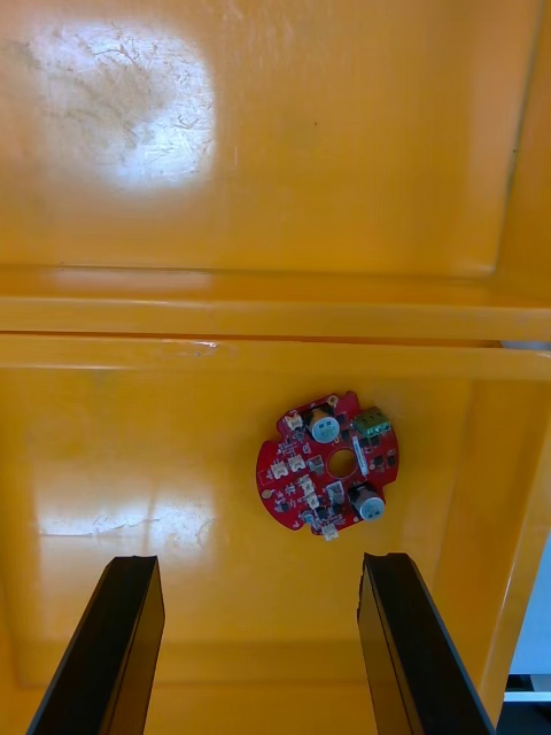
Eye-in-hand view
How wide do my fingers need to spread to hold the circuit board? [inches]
4 in wide.
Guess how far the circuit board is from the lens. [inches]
Estimated at 11 in.
